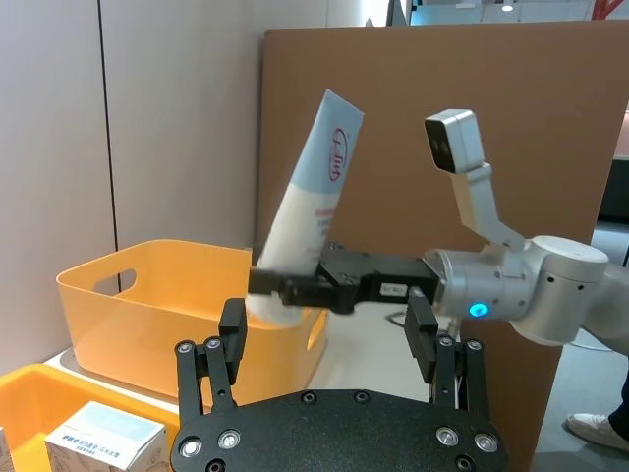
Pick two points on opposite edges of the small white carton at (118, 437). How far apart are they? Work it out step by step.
Real size ≈ 6.9 cm
Edge pixels: (47, 437), (164, 437)
Size in the image = 164 - 47 = 117 px
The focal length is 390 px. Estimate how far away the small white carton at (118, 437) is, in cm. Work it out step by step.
Distance = focal length · real size / size in the image = 390 · 6.9 / 117 = 23.0 cm
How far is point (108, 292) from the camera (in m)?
0.56
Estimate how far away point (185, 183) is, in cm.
69.7
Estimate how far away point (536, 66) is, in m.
0.70
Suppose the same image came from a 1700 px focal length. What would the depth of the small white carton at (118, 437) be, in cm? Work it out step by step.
Distance = focal length · real size / size in the image = 1700 · 6.9 / 117 = 100.3 cm
